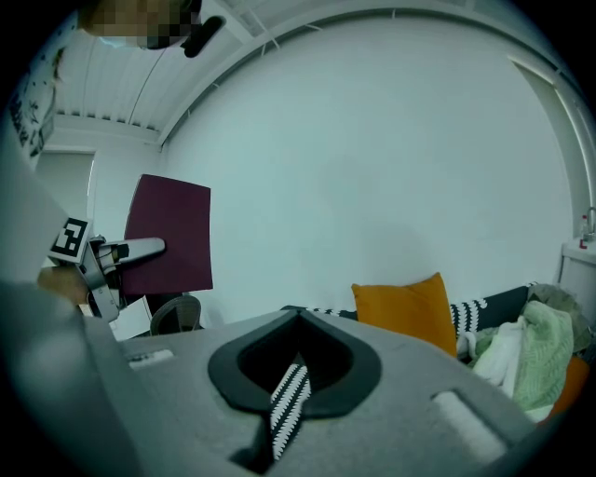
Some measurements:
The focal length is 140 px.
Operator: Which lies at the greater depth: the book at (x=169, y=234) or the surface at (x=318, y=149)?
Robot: The surface at (x=318, y=149)
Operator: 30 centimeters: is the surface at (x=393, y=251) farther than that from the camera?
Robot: Yep
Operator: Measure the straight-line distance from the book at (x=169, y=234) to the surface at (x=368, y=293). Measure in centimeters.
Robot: 59.8 centimeters
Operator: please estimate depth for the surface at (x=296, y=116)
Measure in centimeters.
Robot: 62.5 centimeters
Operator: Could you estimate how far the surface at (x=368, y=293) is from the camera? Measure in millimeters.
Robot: 468 millimeters
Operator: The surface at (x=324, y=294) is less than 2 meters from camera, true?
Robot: Yep
